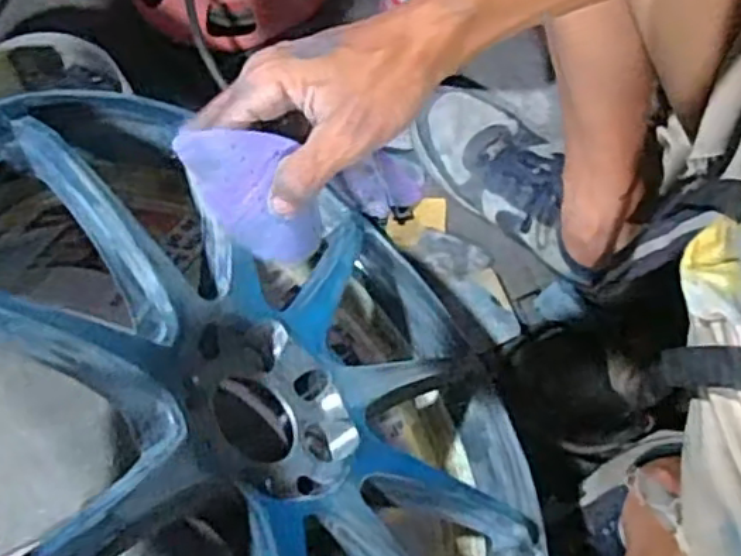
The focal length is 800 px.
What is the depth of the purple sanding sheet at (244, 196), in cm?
39.7
